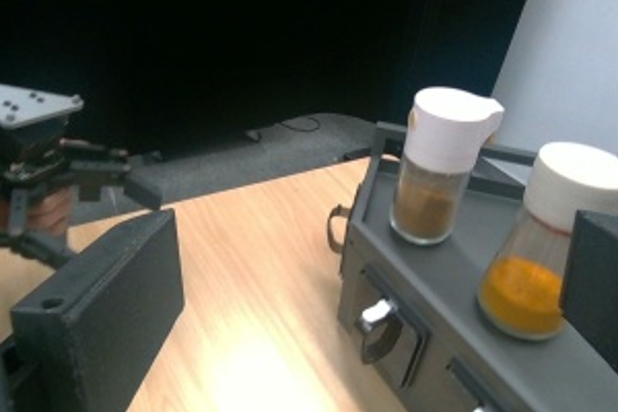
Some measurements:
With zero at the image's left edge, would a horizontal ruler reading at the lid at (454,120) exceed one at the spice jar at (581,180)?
No

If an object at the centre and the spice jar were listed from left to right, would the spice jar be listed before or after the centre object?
After

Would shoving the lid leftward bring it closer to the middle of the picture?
Yes

